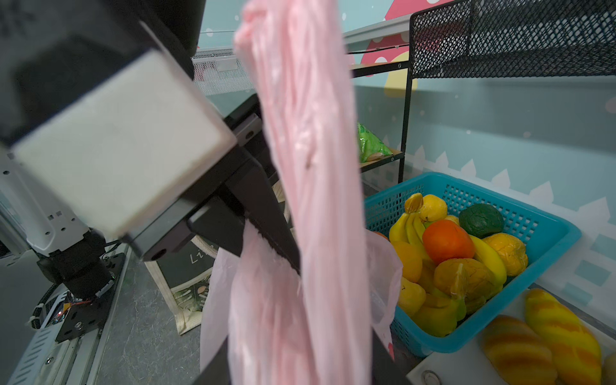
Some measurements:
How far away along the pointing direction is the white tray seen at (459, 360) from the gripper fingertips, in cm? 9.9
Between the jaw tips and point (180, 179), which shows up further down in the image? the jaw tips
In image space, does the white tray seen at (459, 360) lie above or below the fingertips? below
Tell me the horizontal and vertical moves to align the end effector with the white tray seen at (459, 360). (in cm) right 21.8, then down 24.9
